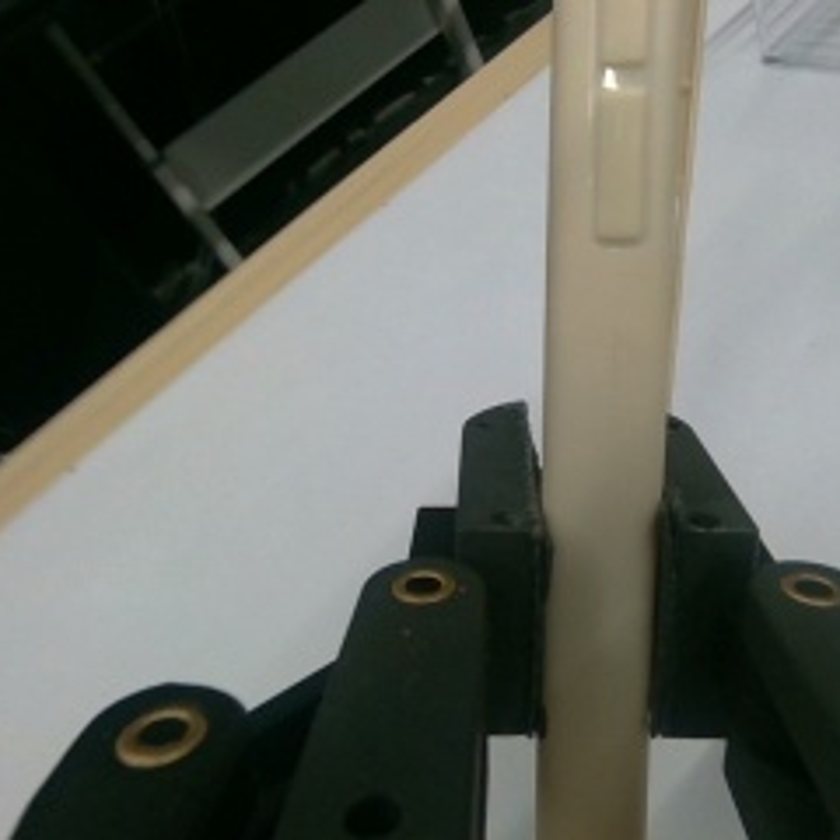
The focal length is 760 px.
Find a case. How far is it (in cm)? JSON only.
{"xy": [614, 351], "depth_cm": 7.6}
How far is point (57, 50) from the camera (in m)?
1.357
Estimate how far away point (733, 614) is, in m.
0.076
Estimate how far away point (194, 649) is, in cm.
26.1
